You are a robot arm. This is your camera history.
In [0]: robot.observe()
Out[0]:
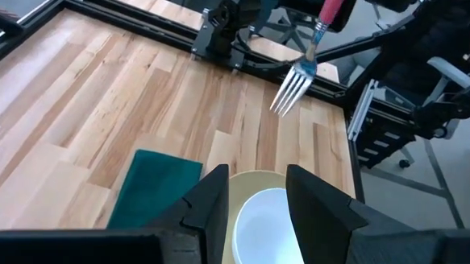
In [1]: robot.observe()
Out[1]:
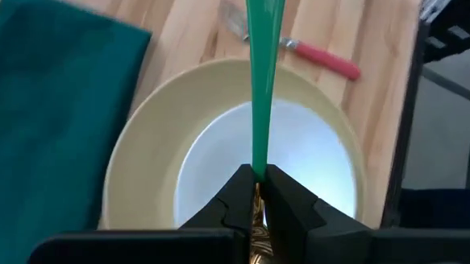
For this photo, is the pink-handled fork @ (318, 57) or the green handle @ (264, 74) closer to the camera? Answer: The green handle.
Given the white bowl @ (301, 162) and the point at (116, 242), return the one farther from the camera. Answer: The white bowl @ (301, 162).
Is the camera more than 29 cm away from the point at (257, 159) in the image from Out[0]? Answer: Yes.
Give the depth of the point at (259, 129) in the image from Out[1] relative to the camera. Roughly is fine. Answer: 10 cm.
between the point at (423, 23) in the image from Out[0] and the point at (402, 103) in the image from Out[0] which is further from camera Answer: The point at (402, 103) in the image from Out[0].
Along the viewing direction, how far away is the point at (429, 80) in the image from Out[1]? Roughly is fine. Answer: 158 cm.
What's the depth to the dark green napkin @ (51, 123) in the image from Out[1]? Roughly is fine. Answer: 22 cm.
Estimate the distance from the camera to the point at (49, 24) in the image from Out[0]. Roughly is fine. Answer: 56 cm.
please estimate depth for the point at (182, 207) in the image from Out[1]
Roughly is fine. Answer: 19 cm.
